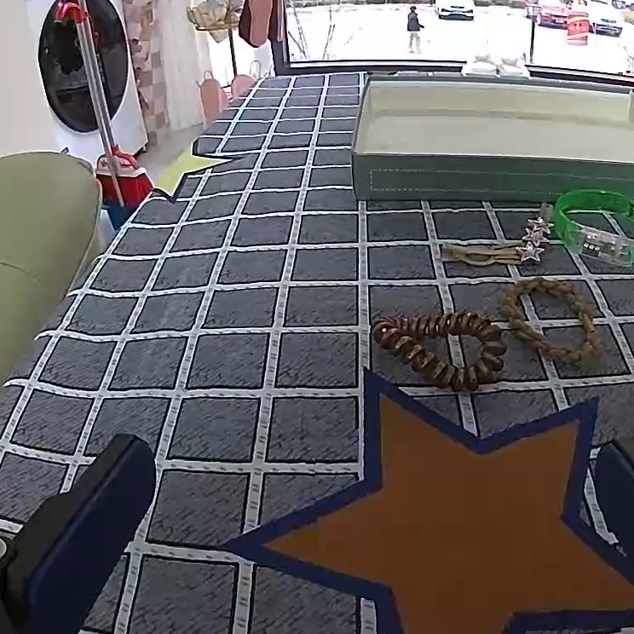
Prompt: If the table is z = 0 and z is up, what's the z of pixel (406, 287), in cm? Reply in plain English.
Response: It's 0.0 cm up.

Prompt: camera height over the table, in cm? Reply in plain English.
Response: The camera is at 17.4 cm.

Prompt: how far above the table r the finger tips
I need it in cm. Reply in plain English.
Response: I'd estimate 6.7 cm.

